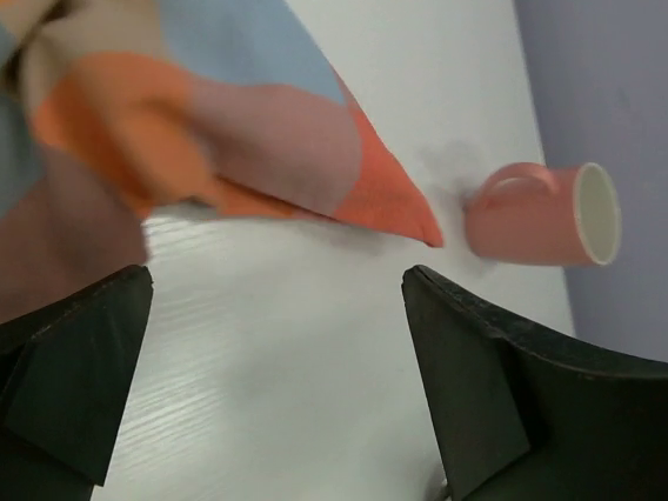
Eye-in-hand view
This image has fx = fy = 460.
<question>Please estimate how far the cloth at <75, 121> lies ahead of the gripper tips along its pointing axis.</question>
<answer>I'd say 7.8 centimeters.</answer>
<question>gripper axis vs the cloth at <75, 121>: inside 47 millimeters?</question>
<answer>No.</answer>
